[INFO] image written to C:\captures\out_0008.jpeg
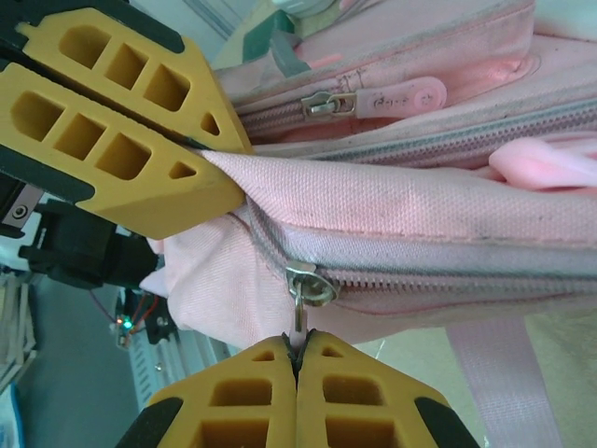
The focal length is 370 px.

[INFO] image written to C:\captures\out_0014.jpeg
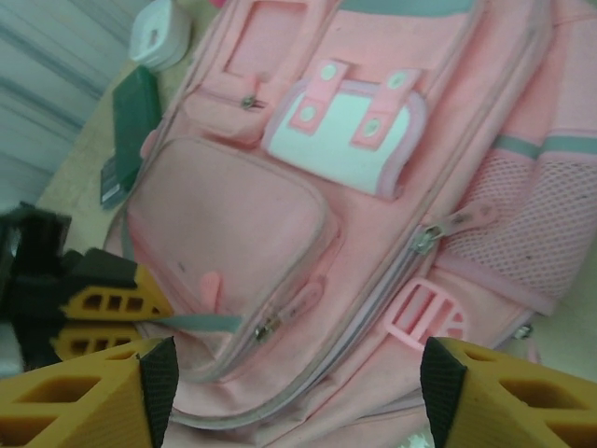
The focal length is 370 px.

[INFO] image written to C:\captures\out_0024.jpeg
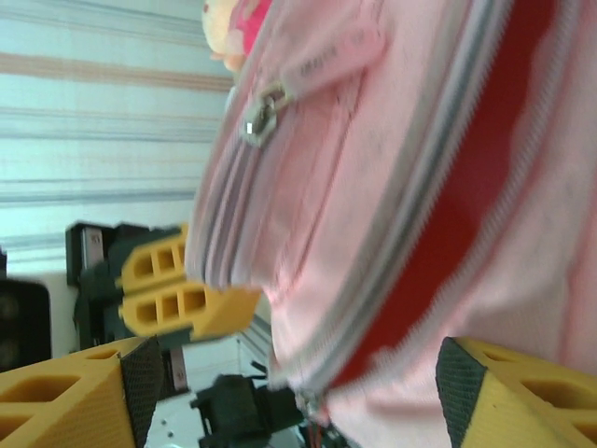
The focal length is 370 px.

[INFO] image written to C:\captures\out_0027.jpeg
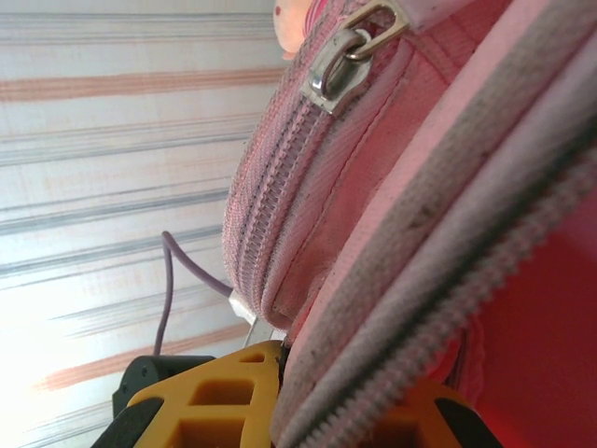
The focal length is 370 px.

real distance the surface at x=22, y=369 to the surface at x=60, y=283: 17.2 centimeters
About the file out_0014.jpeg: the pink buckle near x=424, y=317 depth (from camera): 19.1 centimeters
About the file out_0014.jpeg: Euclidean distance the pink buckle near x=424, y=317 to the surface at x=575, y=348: 8.5 centimeters
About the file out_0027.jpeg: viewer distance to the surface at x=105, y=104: 65.4 centimeters
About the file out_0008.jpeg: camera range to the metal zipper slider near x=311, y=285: 9.1 centimeters
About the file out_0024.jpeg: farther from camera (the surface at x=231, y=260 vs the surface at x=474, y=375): the surface at x=231, y=260
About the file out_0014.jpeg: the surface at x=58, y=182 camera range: 62.3 centimeters
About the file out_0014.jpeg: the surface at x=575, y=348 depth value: 19.5 centimeters
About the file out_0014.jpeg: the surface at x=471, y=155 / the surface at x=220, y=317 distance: 17.0 centimeters
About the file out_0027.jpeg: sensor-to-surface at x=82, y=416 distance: 71.9 centimeters
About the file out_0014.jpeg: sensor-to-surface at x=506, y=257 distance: 18.6 centimeters
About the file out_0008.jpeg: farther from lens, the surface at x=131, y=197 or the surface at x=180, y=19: the surface at x=180, y=19
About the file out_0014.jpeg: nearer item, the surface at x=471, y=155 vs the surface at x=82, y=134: the surface at x=471, y=155
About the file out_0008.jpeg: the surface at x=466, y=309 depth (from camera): 9.3 centimeters
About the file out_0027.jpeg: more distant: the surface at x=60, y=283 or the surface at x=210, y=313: the surface at x=210, y=313
